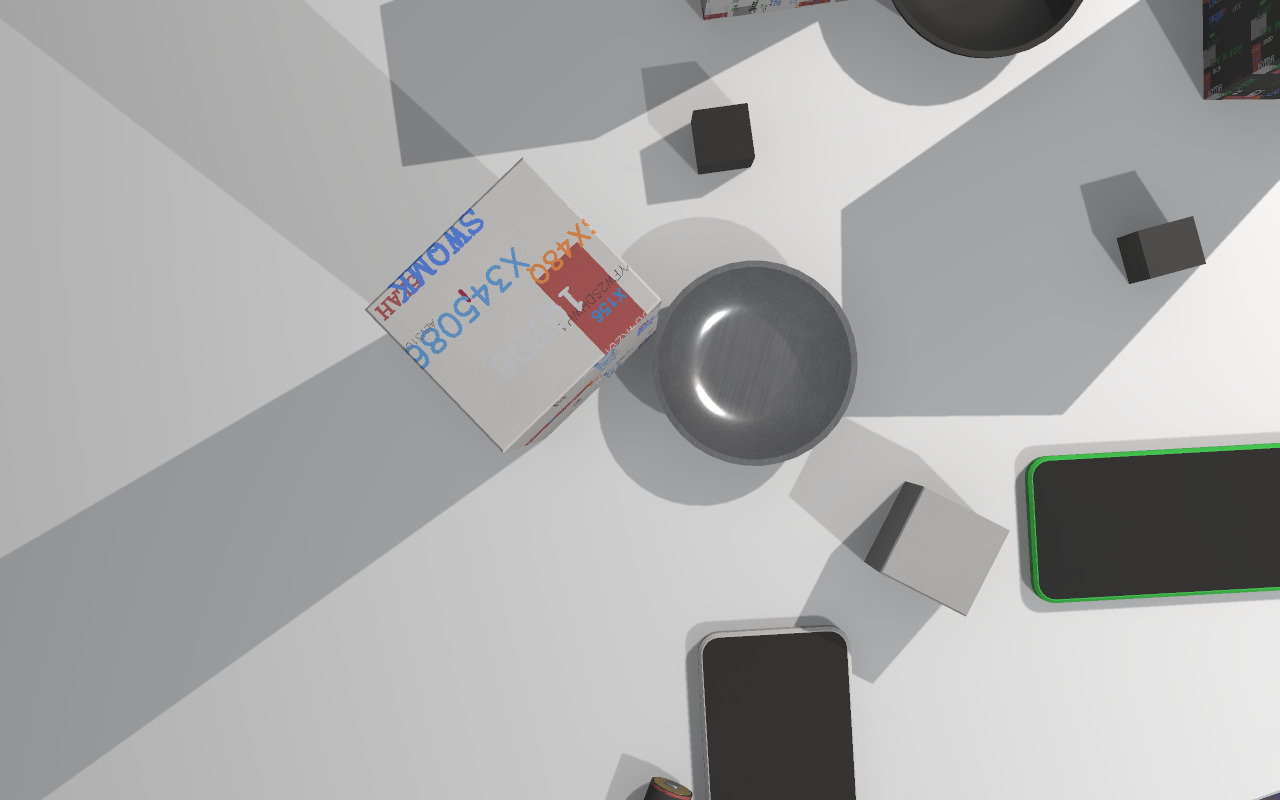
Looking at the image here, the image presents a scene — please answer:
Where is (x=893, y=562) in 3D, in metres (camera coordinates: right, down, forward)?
(0.114, 0.073, 0.596)

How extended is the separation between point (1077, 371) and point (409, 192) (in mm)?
334

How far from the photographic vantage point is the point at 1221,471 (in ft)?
2.072

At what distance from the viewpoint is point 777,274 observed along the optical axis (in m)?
0.618

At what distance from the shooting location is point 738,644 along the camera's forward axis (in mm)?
631

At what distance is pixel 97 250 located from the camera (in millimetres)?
640

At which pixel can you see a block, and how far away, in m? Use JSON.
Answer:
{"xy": [1161, 250], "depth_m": 0.613}

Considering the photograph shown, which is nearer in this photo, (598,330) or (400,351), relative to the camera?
(598,330)

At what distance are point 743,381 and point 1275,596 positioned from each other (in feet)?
0.910

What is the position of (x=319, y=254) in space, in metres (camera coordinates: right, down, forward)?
(-0.155, -0.070, 0.640)

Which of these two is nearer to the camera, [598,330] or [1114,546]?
[598,330]

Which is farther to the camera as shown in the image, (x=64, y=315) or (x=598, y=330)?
(x=64, y=315)

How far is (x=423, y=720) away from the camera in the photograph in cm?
63.9

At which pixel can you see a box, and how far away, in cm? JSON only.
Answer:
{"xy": [518, 310], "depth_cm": 44.2}

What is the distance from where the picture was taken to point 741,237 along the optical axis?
64.0cm

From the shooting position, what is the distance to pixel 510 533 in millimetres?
640

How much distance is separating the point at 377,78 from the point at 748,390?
23.4 cm

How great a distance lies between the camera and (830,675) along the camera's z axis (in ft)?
2.070

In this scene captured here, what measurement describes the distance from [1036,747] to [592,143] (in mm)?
362
